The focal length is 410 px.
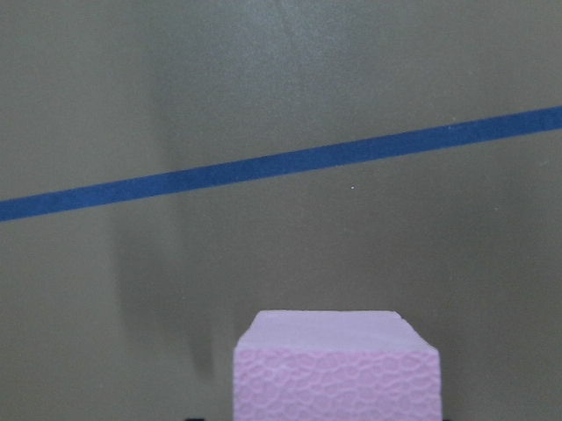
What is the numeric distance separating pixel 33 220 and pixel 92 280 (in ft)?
0.14

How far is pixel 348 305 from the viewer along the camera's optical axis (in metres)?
0.18

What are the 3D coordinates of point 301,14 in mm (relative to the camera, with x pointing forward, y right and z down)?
(191, 10, -92)

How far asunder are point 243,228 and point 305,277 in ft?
0.12

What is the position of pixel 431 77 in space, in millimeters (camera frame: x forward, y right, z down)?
(185, 69, -60)

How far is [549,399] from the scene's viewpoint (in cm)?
17.5

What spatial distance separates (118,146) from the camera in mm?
193

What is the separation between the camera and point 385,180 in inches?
7.25

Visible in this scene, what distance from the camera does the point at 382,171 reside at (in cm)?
18.5

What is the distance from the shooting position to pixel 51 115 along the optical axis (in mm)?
197

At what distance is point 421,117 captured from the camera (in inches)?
7.27

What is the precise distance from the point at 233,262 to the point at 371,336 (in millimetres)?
75

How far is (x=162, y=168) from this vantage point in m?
0.19

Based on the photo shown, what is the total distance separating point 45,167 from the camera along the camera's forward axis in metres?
0.20

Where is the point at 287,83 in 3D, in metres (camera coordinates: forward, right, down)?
(0.190, 0.003, -0.059)

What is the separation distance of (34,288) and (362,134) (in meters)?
0.17

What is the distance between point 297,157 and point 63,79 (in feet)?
0.40

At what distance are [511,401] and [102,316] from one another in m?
0.19
